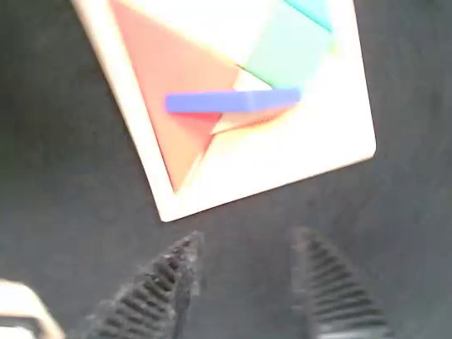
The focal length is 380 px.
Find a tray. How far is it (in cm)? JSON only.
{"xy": [150, 158], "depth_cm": 18.8}
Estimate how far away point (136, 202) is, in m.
0.195
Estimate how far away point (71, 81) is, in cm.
17.4
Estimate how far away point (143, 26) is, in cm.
17.1
